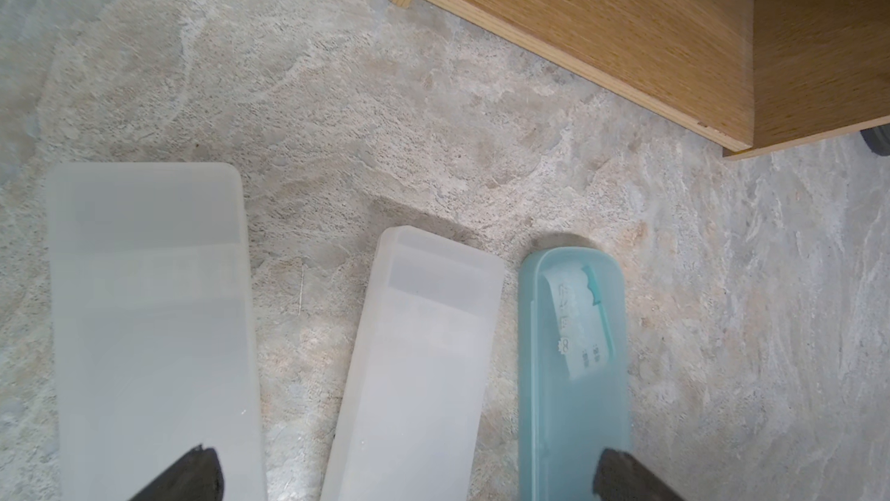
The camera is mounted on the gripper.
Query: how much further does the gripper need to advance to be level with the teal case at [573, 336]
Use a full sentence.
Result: Measured along the approach axis, the fingertips are short of the teal case at [573, 336] by 4.9 in.
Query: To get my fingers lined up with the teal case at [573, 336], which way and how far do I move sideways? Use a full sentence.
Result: In the left-right direction, the teal case at [573, 336] is displaced from the claw by 3.8 in right.
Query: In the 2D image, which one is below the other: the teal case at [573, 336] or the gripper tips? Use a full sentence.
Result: The gripper tips appear below the teal case at [573, 336] in the 2D image.
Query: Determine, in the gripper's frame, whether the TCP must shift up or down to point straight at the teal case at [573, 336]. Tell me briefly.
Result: Go down.
